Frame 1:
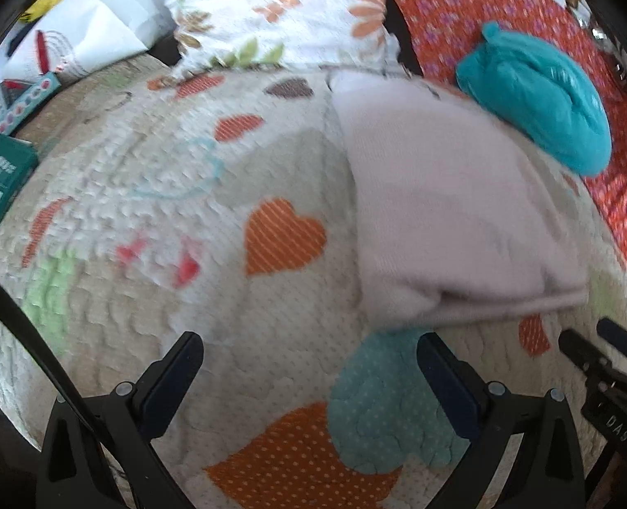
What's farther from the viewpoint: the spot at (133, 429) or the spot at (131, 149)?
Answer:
the spot at (131, 149)
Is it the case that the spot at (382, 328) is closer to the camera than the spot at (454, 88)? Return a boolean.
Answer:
true
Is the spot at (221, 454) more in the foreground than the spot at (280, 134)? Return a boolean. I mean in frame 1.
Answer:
true
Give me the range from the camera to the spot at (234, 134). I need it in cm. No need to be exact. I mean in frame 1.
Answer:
24 centimeters
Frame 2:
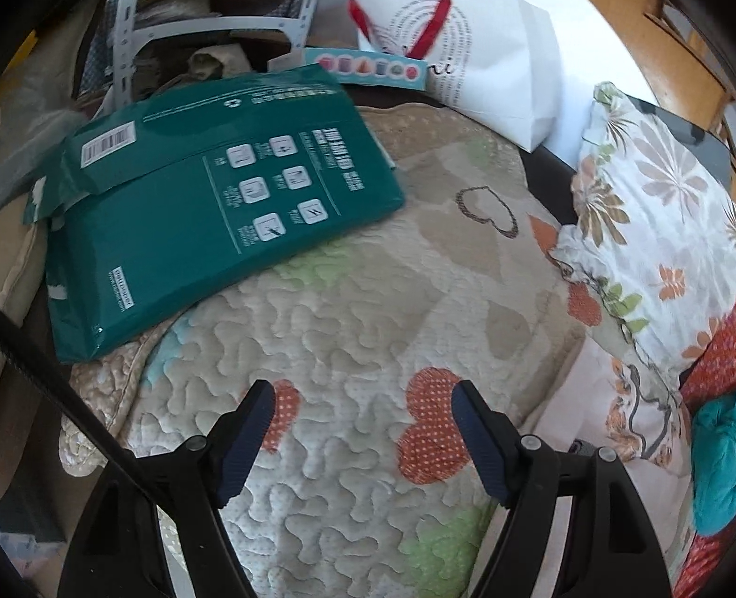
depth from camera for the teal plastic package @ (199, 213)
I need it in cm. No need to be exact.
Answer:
18 centimeters
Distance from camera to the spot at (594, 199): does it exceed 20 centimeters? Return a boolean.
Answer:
true
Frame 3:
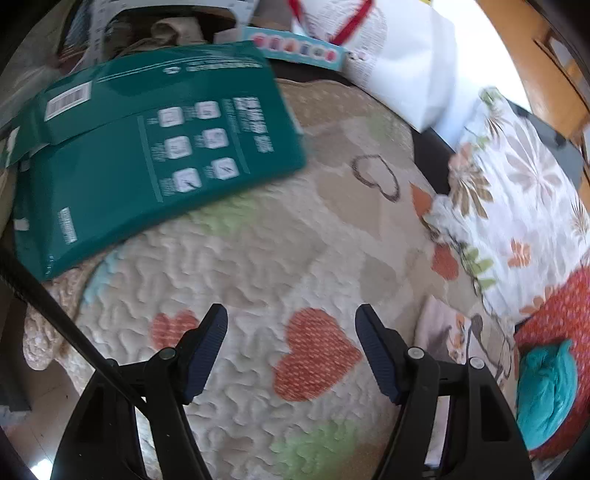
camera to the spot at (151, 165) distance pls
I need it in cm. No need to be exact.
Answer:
16 centimeters
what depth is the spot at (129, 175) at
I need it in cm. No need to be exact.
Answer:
15 centimeters
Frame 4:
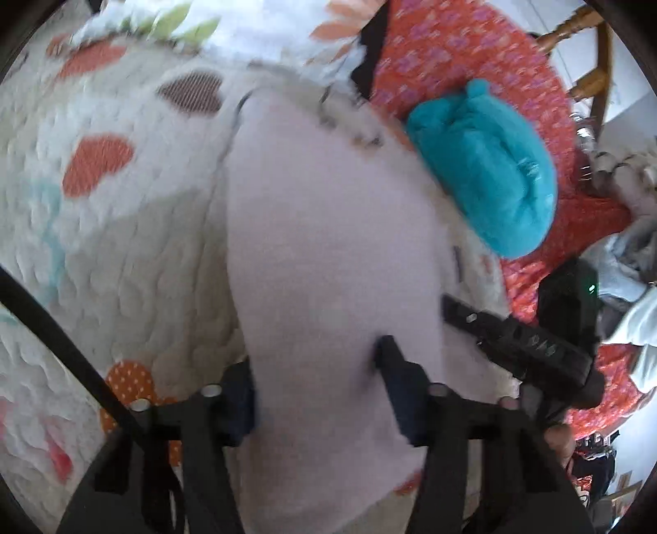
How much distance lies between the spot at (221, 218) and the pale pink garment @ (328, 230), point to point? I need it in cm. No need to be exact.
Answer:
7 centimeters
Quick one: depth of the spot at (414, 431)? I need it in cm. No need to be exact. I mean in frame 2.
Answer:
18 centimeters
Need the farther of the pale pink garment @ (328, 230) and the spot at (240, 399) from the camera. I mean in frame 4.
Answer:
the pale pink garment @ (328, 230)
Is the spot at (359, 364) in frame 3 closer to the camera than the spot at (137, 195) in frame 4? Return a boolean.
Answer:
false
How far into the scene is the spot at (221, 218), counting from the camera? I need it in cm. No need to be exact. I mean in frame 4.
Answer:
15 centimeters
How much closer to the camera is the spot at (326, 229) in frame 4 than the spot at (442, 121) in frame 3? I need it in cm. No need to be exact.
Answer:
32 centimeters
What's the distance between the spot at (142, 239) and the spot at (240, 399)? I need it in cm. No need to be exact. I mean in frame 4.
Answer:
11 centimeters
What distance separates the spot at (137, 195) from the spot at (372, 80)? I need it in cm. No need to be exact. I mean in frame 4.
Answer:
43 centimeters
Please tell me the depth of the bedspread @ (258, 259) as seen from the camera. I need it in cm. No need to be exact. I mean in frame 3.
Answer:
21 centimeters
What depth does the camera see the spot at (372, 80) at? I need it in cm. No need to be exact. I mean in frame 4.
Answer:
35 centimeters
